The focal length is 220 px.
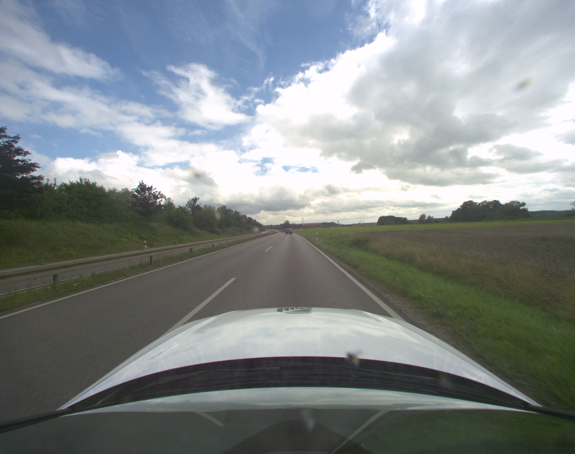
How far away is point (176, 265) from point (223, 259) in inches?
90.9

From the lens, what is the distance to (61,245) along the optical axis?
19572mm

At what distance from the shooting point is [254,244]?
72.2 ft

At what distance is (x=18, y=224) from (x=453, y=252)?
33.8 m

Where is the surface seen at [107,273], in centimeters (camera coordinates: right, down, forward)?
(-705, 181, 825)

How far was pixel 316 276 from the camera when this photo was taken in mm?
6606

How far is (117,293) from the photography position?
5.34 meters

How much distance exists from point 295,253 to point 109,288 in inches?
349

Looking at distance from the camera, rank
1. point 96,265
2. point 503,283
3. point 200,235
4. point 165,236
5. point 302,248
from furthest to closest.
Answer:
point 200,235 → point 165,236 → point 302,248 → point 96,265 → point 503,283

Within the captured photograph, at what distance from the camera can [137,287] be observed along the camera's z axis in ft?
19.5

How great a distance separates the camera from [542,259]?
6.68 meters

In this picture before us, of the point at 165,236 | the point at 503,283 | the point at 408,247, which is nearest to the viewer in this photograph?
the point at 503,283

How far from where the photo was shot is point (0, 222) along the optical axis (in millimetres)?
18909

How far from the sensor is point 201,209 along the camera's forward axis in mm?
61821

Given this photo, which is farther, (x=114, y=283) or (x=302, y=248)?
(x=302, y=248)

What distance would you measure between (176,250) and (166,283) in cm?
595

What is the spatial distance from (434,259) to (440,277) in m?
1.40

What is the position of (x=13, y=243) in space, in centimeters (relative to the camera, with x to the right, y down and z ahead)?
(-2211, 139, 1711)

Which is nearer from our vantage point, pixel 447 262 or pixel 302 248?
pixel 447 262

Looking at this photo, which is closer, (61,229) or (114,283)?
(114,283)

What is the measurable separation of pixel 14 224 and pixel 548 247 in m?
36.4

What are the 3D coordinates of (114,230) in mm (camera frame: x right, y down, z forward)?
(-23325, 662, 28286)

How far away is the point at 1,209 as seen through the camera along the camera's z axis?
49.1 feet
